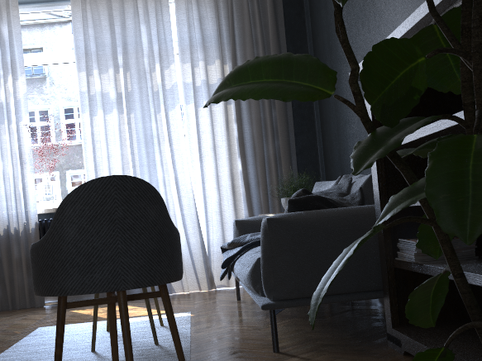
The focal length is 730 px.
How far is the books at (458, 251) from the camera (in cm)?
279.8
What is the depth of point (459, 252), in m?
2.792
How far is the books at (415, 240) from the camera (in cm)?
278.9
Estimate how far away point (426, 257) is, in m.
2.793
